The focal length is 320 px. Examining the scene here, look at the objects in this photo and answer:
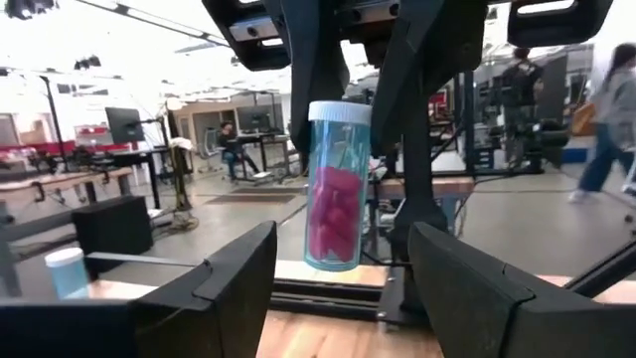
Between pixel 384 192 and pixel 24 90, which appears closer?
pixel 384 192

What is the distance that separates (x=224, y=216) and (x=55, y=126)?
208.8 centimetres

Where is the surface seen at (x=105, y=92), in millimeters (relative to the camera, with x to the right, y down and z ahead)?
(-2780, -1149, 4135)

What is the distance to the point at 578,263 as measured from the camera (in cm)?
217.2

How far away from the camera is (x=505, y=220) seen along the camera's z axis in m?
3.09

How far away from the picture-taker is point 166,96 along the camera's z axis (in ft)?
15.80

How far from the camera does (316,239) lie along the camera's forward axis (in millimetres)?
109

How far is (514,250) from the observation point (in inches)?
96.78

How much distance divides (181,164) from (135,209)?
1.33 metres

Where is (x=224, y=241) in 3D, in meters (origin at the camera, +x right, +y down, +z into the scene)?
(-0.939, 0.582, 3.143)

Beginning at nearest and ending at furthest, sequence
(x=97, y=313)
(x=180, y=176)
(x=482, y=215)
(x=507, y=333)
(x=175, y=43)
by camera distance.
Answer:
1. (x=97, y=313)
2. (x=507, y=333)
3. (x=482, y=215)
4. (x=180, y=176)
5. (x=175, y=43)

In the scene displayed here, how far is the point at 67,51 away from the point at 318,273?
4.62 meters

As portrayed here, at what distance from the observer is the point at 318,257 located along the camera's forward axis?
10.8cm

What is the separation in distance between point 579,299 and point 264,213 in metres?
3.94

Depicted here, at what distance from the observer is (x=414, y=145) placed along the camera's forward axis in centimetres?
44.8

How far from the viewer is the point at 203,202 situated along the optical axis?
4711 mm

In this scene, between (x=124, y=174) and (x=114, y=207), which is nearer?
(x=114, y=207)

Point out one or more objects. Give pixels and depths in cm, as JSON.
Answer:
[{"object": "medicine bottle", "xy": [338, 186], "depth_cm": 10.7}]
